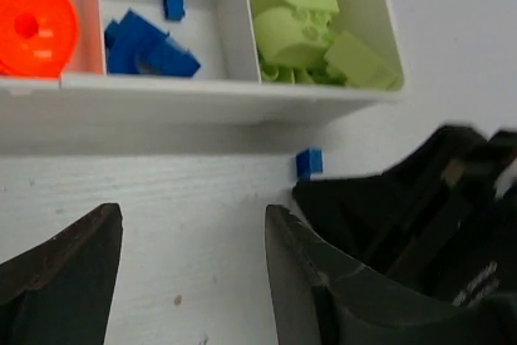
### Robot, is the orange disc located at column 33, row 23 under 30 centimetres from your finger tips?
yes

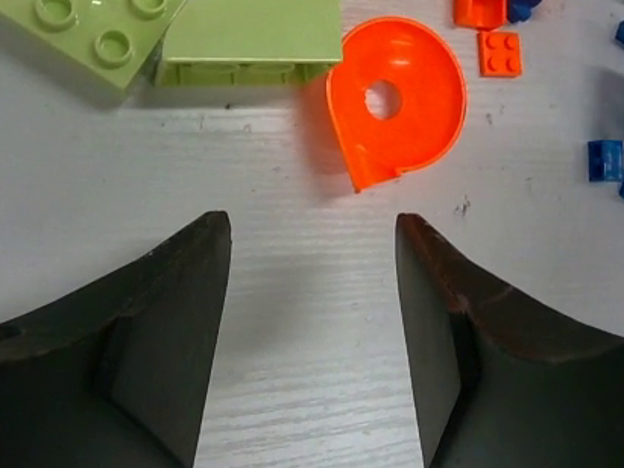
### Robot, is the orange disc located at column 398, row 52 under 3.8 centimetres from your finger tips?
no

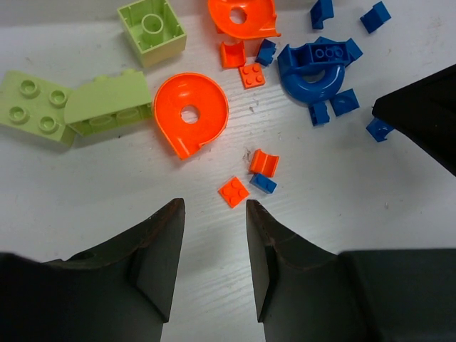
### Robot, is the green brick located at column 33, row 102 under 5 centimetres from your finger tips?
no

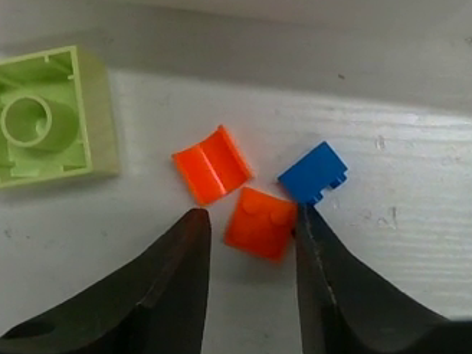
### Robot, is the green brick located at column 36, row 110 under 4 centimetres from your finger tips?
no

